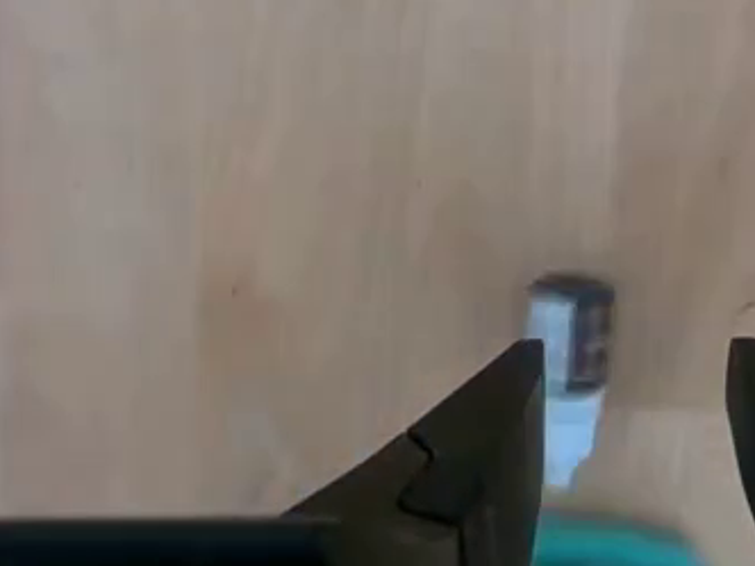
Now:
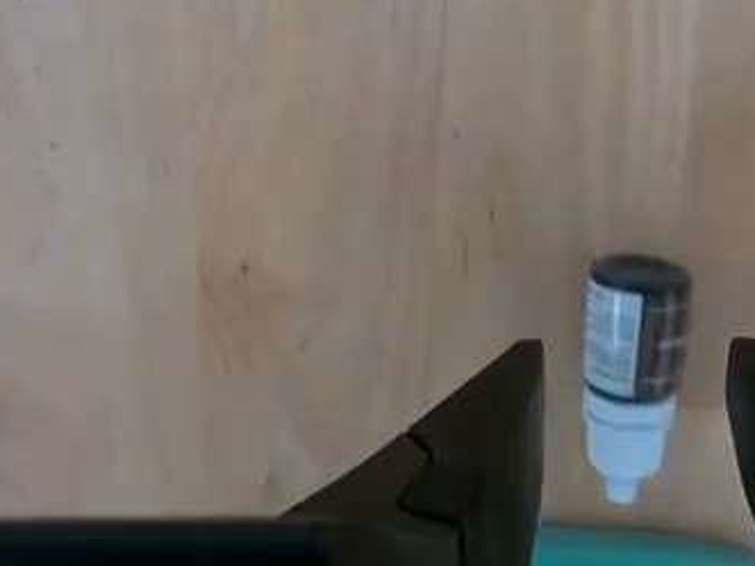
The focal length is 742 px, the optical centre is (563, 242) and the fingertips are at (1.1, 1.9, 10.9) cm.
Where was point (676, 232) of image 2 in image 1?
[604, 254]
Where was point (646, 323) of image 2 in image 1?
[576, 329]
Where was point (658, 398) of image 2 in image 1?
[587, 395]
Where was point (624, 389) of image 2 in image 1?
[558, 386]
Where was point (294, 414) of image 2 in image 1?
[279, 413]
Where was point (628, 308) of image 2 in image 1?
[560, 315]
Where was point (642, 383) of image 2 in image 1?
[573, 380]
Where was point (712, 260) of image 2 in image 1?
[635, 275]
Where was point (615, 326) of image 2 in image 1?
[549, 331]
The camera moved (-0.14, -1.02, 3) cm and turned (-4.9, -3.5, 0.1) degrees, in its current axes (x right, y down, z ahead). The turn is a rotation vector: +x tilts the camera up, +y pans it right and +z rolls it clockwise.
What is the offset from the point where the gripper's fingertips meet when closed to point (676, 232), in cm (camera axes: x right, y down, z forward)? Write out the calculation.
In image 1: (604, 254)
Lens distortion: small
With the camera's turn undone = (604, 254) rotated by (4.9, 3.5, -0.1) degrees = (650, 190)
Disparity in y = 190 − 232 = -42 px
Pixels from centre = 190 − 242 = -52 px
Depth = (focal length × move down − pixels from centre × move ahead) ÷ disparity = (742 × (-1.02) − (-52) × 3) ÷ (-42) = (-756.84 − (-156)) ÷ (-42) = -600.84 ÷ (-42) = 14.3 cm
Right of the camera = (x − centre x) × depth ÷ focal length = (676 − 563) × 14.3 ÷ 742 = 2.2 cm
Down from the camera = (y − centre y) × depth ÷ focal length = (232 − 242) × 14.3 ÷ 742 = -0.2 cm
From the fingertips = (right, down, depth) − fingertips = (2.2, -0.2, 14.3) − (1.1, 1.9, 10.9) = (1.1, -2.1, 3.4) cm
Between the fingers? no
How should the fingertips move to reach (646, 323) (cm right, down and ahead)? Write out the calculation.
In image 1: (576, 329)
Lens distortion: small
With the camera's turn undone = (576, 329) rotated by (4.9, 3.5, -0.1) degrees = (621, 265)
Disparity in y = 265 − 323 = -58 px
Pixels from centre = 265 − 242 = 23 px
Depth = (focal length × move down − pixels from centre × move ahead) ÷ disparity = (742 × (-1.02) − 23 × 3) ÷ (-58) = (-756.84 − 69) ÷ (-58) = -825.84 ÷ (-58) = 14.2 cm
Right of the camera = (x − centre x) × depth ÷ focal length = (646 − 563) × 14.2 ÷ 742 = 1.6 cm
Down from the camera = (y − centre y) × depth ÷ focal length = (323 − 242) × 14.2 ÷ 742 = 1.6 cm
From the fingertips = (right, down, depth) − fingertips = (1.6, 1.6, 14.2) − (1.1, 1.9, 10.9) = (0.5, -0.3, 3.3) cm
Between the fingers? no
